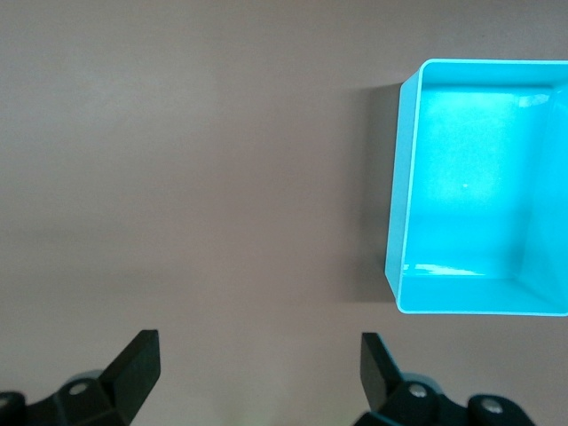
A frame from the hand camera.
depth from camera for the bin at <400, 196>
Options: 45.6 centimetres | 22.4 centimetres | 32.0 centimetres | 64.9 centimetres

45.6 centimetres

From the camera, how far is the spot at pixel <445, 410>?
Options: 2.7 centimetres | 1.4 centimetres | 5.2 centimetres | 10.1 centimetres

10.1 centimetres

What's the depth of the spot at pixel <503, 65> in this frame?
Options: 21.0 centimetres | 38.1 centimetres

38.1 centimetres

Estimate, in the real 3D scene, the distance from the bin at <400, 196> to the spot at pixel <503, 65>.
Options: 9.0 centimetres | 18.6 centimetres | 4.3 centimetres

18.6 centimetres

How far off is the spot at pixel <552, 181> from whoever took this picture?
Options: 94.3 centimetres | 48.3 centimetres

48.3 centimetres

